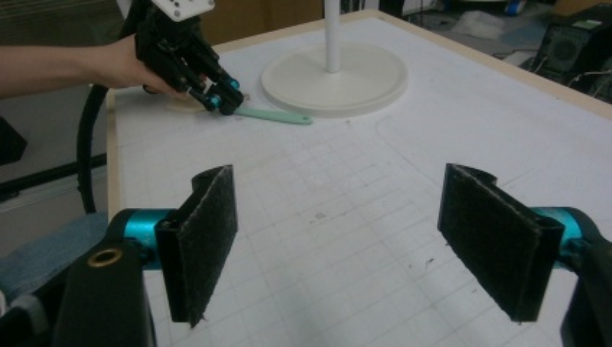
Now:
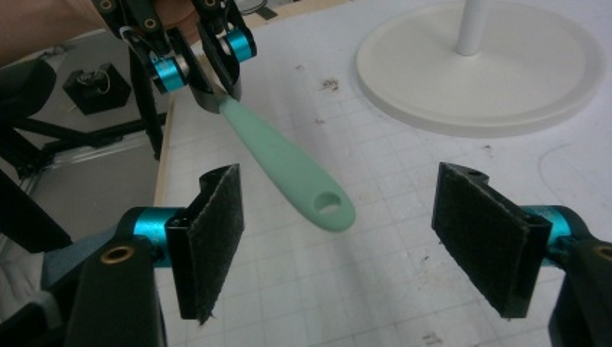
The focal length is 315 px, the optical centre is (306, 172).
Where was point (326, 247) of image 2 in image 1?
[252, 186]
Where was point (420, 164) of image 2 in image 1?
[308, 134]
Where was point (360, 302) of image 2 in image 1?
[276, 208]
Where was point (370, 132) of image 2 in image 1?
[274, 121]
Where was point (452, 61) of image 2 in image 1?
[324, 76]
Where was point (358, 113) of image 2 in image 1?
[265, 111]
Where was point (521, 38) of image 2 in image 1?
[364, 62]
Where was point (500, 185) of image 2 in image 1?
[355, 139]
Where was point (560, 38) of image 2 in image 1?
[385, 61]
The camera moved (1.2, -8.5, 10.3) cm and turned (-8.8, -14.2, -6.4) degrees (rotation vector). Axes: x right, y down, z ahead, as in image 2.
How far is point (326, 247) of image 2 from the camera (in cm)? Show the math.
In image 1: (252, 186)
Lens distortion: small
With the camera's turn undone = (252, 186) rotated by (8.8, 14.2, 6.4) degrees = (332, 136)
Disparity in y = 136 - 247 = -111 px
Pixels from centre = 136 - 172 = -36 px
Depth = (focal length × move down - pixels from centre × move ahead) / disparity = (315 × (-8.5) - (-36) × 10.3) / (-111) = (-2677.5 - (-370.8)) / (-111) = -2306.7 / (-111) = 20.8 cm
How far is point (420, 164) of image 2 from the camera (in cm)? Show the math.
In image 1: (308, 134)
Lens distortion: small
With the camera's turn undone = (308, 134) rotated by (8.8, 14.2, 6.4) degrees = (397, 86)
Disparity in y = 86 - 164 = -78 px
Pixels from centre = 86 - 172 = -86 px
Depth = (focal length × move down - pixels from centre × move ahead) / disparity = (315 × (-8.5) - (-86) × 10.3) / (-78) = (-2677.5 - (-885.8)) / (-78) = -1791.7 / (-78) = 23.0 cm
